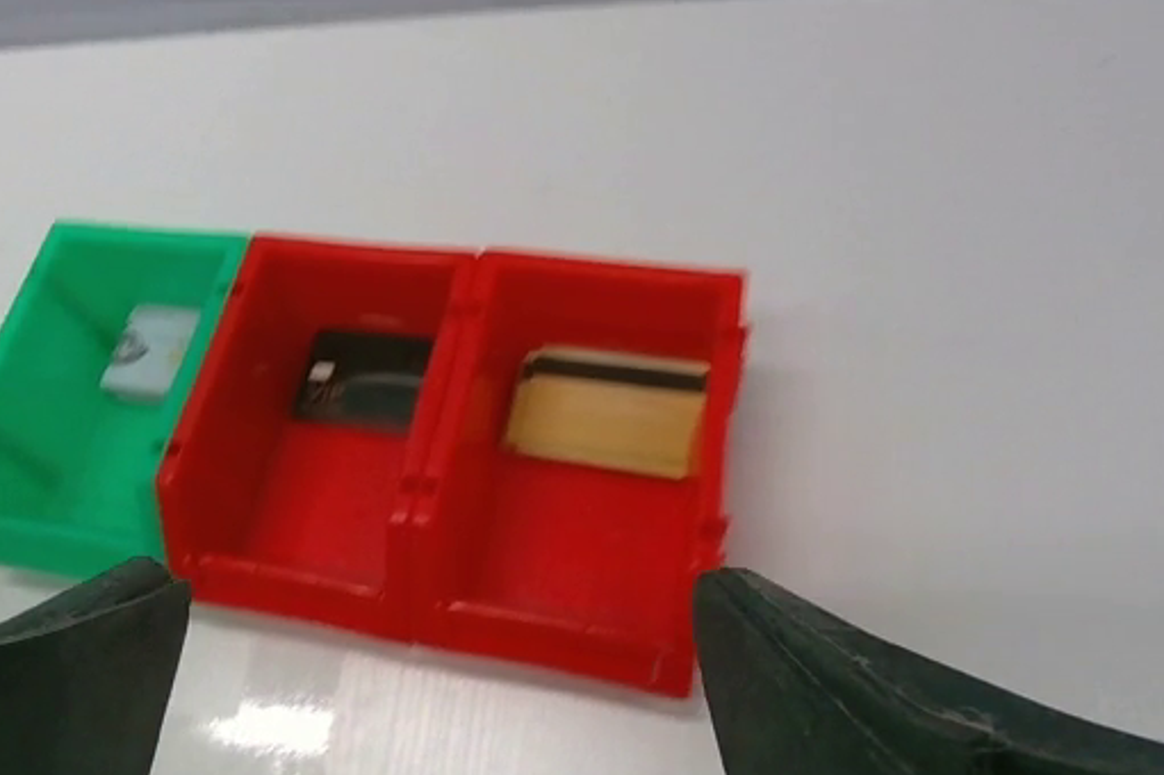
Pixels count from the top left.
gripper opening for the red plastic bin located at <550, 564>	12 cm.
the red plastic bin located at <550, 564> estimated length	18 cm.
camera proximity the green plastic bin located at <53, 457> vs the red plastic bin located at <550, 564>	The red plastic bin.
